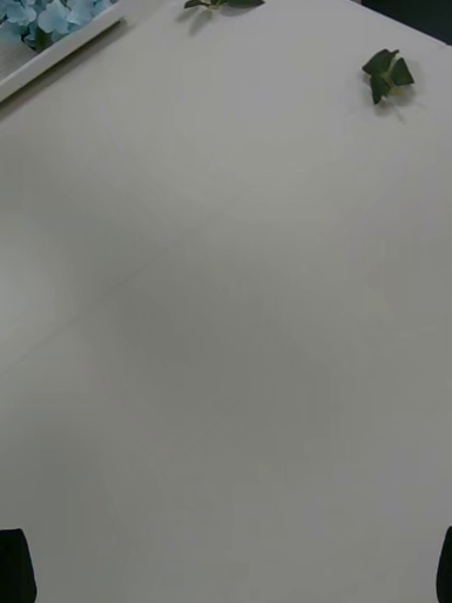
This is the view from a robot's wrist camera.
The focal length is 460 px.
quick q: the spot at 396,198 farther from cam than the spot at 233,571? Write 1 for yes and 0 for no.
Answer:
1
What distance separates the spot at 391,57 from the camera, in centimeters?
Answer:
54.0 centimetres.
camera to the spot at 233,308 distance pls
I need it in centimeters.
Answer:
47.3 centimetres.
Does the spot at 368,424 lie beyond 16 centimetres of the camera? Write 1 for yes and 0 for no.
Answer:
1
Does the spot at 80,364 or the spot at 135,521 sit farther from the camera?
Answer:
The spot at 80,364.
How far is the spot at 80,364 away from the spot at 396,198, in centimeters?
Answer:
37.7 centimetres.
